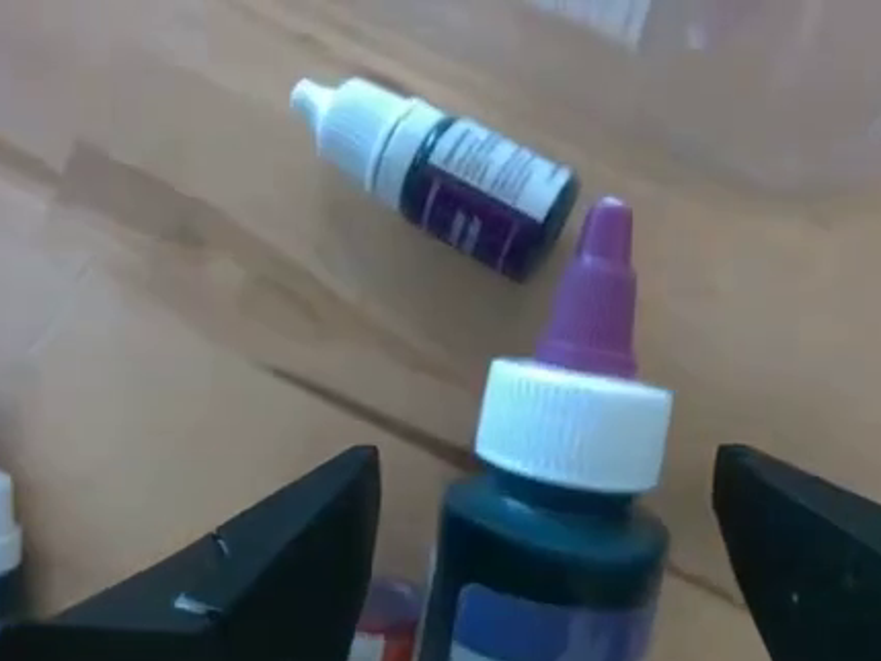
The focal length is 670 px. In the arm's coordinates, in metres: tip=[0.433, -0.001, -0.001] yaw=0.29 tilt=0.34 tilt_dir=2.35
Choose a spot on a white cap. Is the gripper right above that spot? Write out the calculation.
White cap: pixel (573, 423)
Going straight down, the gripper lands at: (566, 482)
Error right in the image ~ 0.003 m
Error up in the image ~ 0.013 m
Image right, in the arm's axes = (cos(yaw), sin(yaw)) = (cos(0.29), sin(0.29)) = (0.958, 0.286)
Image up, in the arm's axes = (-sin(yaw), cos(yaw)) = (-0.286, 0.958)
Move = error right * image right + error up * image up = 0.003 * (0.958, 0.286) + 0.013 * (-0.286, 0.958) = (-0.001, 0.013) m
Goal = tip + move = (0.433, -0.001) + (-0.001, 0.013) = (0.432, 0.012) m
Length of the move = sqrt((-0.001)**2 + 0.013**2) = 0.013 m
Lined up (within 0.02 m)? 0.013 < 0.02, so yes
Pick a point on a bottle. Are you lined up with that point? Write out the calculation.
Bottle: pixel (465, 181)
Going straight down, the gripper lands at: (566, 482)
Error right in the image ~ -0.014 m
Error up in the image ~ 0.047 m
Image right, in the arm's axes = (cos(yaw), sin(yaw)) = (cos(0.29), sin(0.29)) = (0.958, 0.286)
Image up, in the arm's axes = (-sin(yaw), cos(yaw)) = (-0.286, 0.958)
Move = error right * image right + error up * image up = -0.014 * (0.958, 0.286) + 0.047 * (-0.286, 0.958) = (-0.027, 0.041) m
Goal = tip + move = (0.433, -0.001) + (-0.027, 0.041) = (0.406, 0.040) m
Length of the move = sqrt((-0.027)**2 + 0.041**2) = 0.049 m
Lined up (within 0.02 m)? 0.049 >= 0.02, so no
